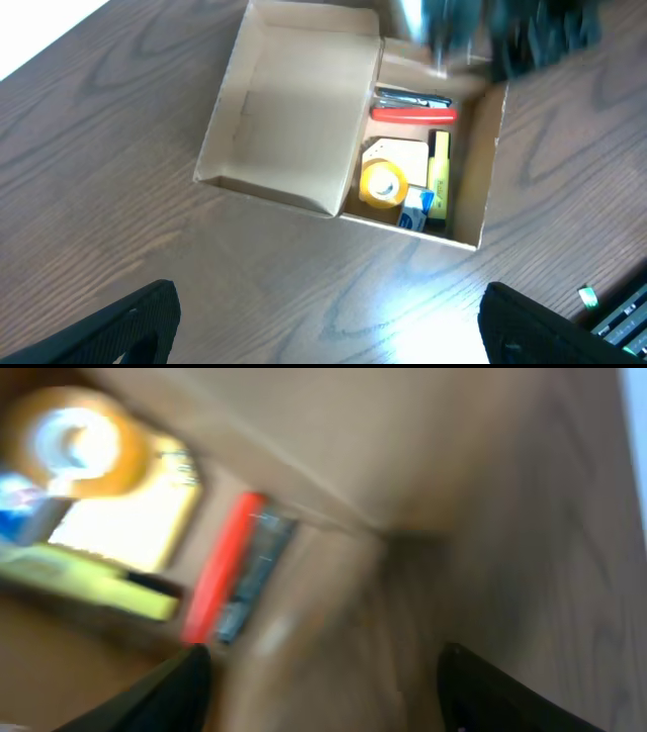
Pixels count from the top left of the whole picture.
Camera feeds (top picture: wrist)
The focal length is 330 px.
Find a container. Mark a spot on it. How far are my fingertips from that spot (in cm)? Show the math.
Where the fingertips would meet: at (322, 298), depth ~ 9.5 cm
Container: at (294, 112), depth ~ 33.3 cm
Ahead = object depth - fingertip depth = 33.3 - 9.5 = 23.8 cm
Right of the fingertips ~ -3.1 cm
Down from the fingertips ~ -10.4 cm
Distance = sqrt(ahead**2 + right**2 + down**2) = sqrt(23.8**2 + (-3.1)**2 + (-10.4)**2) = 26.2 cm
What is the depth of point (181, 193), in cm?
43.6
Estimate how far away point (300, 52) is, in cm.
35.0
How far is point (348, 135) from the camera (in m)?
0.325
